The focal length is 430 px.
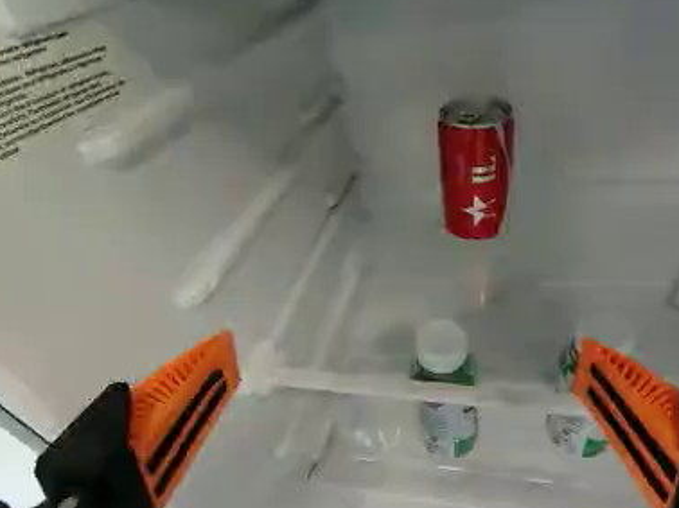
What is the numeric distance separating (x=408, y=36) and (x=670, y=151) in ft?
0.871

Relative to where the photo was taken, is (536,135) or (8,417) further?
(536,135)

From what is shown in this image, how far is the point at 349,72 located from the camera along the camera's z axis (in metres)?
0.416

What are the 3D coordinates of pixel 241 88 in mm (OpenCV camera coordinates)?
(-59, -102, 279)

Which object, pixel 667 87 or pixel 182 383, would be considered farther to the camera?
pixel 667 87

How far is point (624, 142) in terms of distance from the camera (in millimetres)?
363

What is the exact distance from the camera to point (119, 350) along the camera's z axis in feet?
0.688

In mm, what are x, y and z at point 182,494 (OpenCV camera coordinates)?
(-83, 131, 250)

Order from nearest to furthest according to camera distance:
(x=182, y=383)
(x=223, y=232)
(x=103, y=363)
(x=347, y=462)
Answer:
(x=182, y=383), (x=103, y=363), (x=223, y=232), (x=347, y=462)

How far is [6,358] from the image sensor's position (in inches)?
6.62

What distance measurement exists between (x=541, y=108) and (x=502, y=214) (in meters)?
0.125

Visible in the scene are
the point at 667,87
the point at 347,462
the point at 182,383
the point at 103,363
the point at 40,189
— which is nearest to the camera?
the point at 182,383

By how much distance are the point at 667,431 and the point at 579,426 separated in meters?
0.255

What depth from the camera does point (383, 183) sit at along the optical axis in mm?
477

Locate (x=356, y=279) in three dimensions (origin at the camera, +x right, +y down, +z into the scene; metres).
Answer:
(0.020, 0.028, 0.468)

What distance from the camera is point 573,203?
1.362ft

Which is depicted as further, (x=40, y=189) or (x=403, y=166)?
(x=403, y=166)

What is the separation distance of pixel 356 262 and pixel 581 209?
24.6 cm

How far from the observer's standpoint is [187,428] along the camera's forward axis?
0.491ft

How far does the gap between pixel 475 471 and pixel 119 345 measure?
31.5cm

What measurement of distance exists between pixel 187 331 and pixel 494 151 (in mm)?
229

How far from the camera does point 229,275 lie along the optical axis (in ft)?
0.908

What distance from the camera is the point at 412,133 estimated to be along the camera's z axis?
16.94 inches
